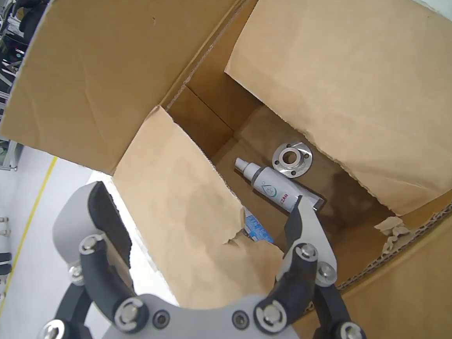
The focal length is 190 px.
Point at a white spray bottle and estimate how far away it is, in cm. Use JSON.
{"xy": [271, 184], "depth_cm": 25.6}
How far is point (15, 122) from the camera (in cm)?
16.9
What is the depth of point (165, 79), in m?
0.213
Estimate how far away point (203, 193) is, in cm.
17.1
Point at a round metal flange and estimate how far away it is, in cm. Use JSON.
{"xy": [293, 160], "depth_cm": 28.4}
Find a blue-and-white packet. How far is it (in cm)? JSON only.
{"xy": [258, 227], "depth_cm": 30.2}
